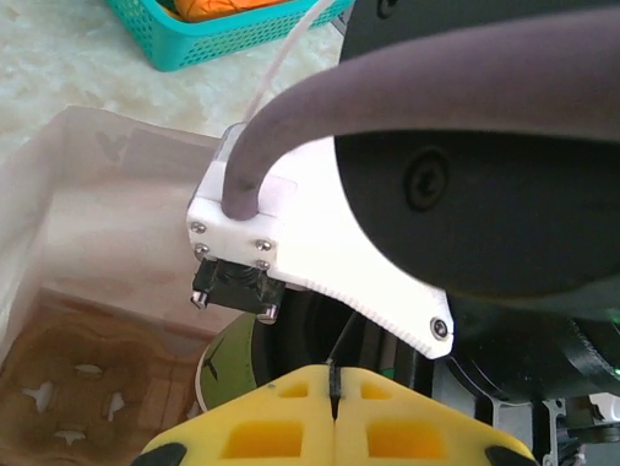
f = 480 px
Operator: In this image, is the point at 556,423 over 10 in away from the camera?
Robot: Nope
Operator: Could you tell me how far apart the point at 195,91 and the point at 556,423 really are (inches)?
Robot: They're about 18.8 in apart.
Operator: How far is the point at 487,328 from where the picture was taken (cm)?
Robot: Maybe 12.6 cm.
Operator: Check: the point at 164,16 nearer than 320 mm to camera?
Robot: Nope
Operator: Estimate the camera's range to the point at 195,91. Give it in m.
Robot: The depth is 0.530 m.
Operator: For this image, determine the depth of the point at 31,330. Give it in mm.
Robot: The depth is 347 mm.
